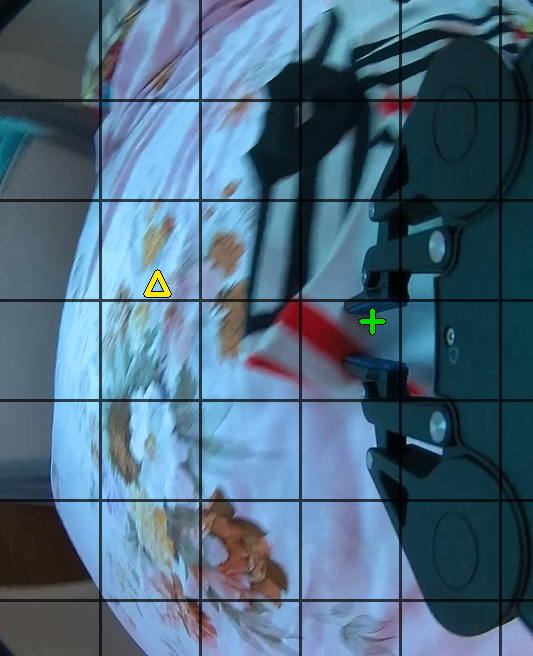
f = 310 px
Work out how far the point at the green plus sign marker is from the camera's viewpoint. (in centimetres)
It's 15.1 centimetres away.

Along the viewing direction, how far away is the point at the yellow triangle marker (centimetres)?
33.7 centimetres from the camera.

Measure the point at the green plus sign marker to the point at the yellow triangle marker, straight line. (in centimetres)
Roughly 27.1 centimetres.

